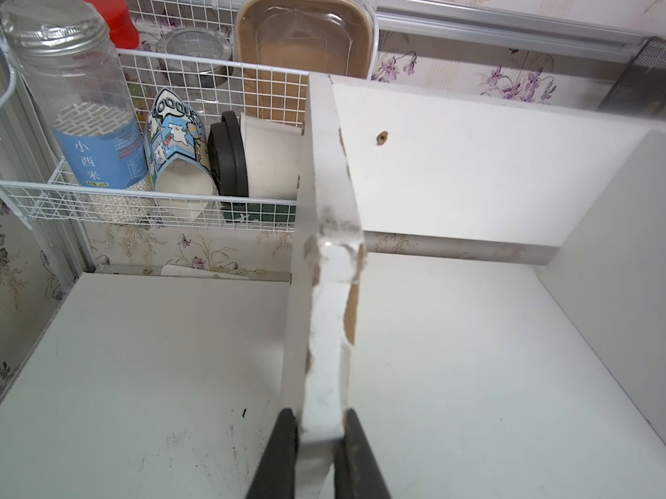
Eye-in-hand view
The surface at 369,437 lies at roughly 143 mm from the camera.
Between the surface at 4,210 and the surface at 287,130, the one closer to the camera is the surface at 287,130.
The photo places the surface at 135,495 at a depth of 310 mm.
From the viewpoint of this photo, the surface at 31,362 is 378 mm away.
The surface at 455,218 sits 197 mm from the camera.
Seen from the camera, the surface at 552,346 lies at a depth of 196 mm.
